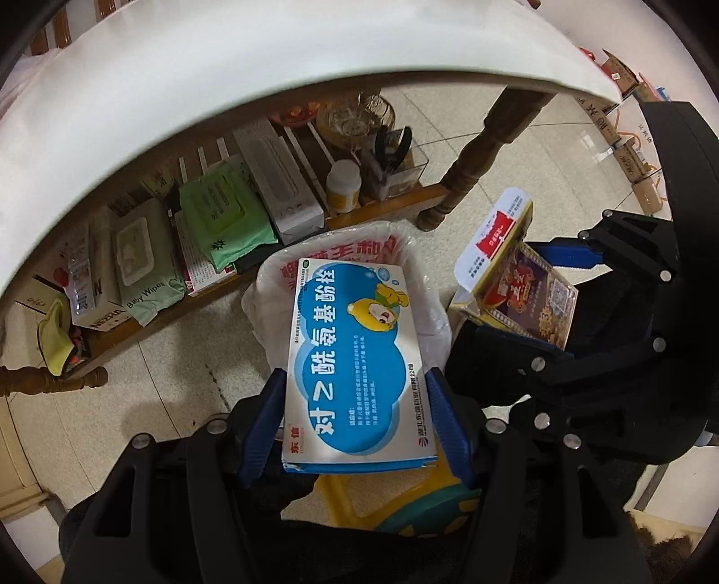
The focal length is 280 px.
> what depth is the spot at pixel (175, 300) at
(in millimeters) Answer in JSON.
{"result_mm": 336}
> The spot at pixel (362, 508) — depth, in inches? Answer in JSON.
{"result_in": 13.9}
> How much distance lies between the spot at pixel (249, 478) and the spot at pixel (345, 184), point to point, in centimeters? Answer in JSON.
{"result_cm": 35.0}
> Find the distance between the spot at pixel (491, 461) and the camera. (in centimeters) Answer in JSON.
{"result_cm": 6.2}
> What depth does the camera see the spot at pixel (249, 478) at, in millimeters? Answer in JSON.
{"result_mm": 66}
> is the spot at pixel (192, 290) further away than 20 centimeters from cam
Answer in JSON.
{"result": true}
